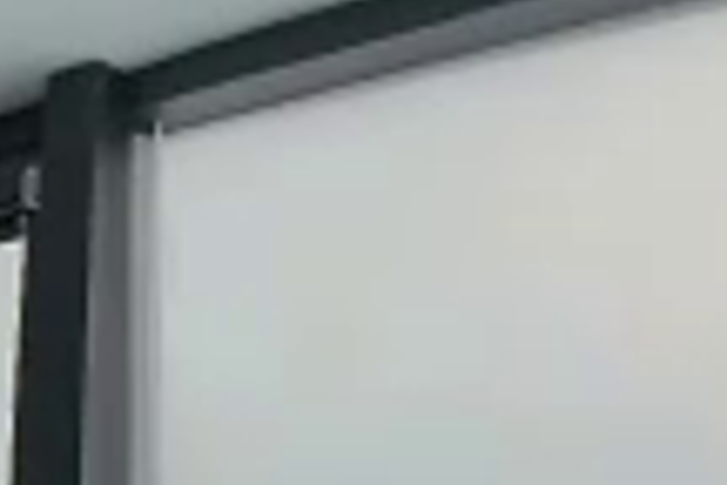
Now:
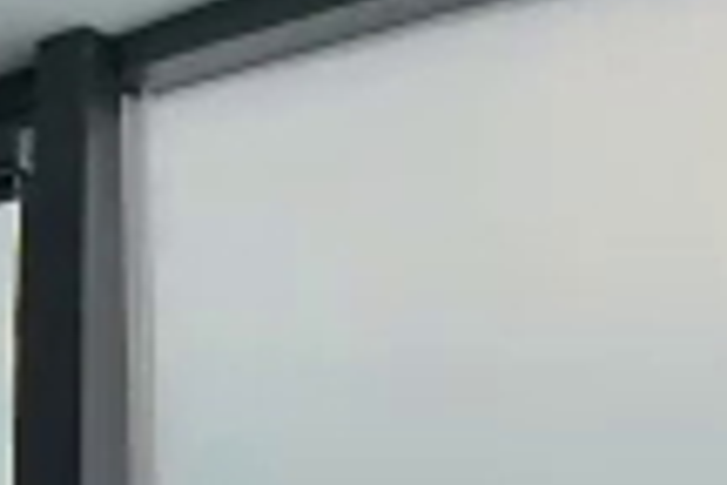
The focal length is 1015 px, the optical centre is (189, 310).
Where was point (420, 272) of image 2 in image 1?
[435, 320]
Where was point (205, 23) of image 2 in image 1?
[218, 60]
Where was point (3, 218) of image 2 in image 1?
[7, 256]
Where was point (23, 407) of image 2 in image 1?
[20, 451]
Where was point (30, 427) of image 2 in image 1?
[27, 472]
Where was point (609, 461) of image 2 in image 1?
out of view
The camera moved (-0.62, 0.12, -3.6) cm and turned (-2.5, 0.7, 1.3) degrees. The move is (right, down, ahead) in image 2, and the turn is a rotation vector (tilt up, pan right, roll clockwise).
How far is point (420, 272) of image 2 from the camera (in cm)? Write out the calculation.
Match in image 1: (435, 320)
Lens distortion: small
Without the rotation = (435, 320) rotated by (2.5, -0.7, -1.3) degrees = (422, 270)
Shift in x = 422 - 420 = 2 px, too small to triangulate
Depth: about 96.2 cm
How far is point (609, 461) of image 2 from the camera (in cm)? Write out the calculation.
Match in image 1: out of view, so can't triangulate
Depth: about 84.0 cm
